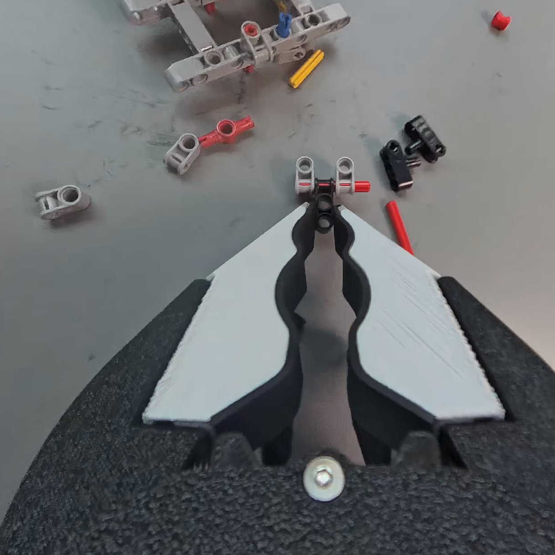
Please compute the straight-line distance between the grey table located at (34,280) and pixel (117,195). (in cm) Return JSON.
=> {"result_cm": 4.0}
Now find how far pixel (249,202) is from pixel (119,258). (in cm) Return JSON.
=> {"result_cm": 5.3}
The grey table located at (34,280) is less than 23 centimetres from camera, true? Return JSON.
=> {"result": true}
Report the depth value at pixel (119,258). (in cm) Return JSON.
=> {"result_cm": 14.5}
